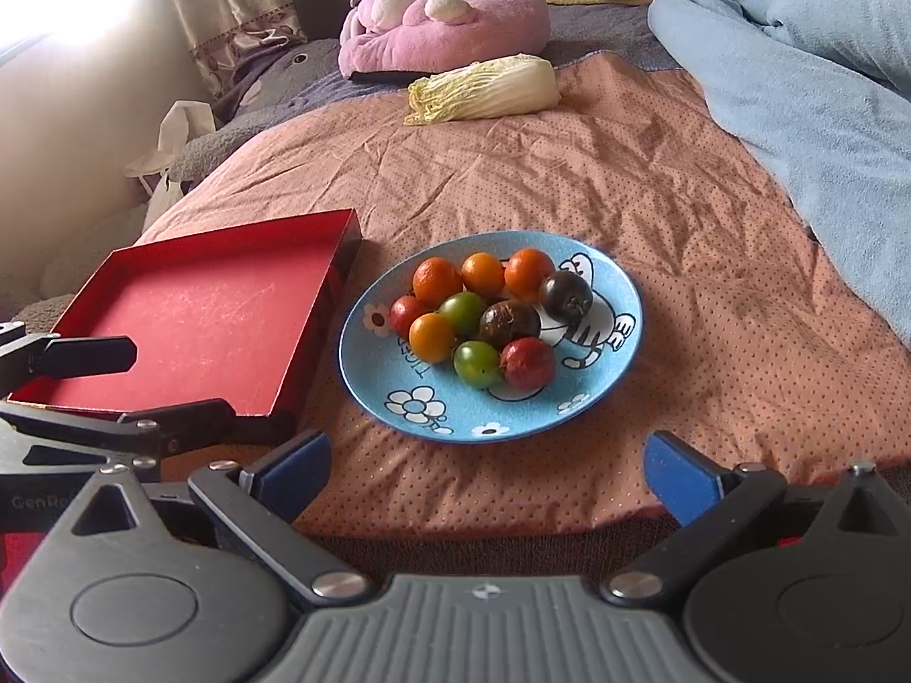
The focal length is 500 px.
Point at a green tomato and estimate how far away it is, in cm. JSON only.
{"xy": [476, 362], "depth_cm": 30.4}
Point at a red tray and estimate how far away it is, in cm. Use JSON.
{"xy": [226, 314], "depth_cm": 40.8}
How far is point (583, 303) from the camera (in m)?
0.329
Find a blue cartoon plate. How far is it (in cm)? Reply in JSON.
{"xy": [413, 396], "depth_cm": 32.1}
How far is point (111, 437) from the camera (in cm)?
12.2
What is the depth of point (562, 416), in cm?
25.9
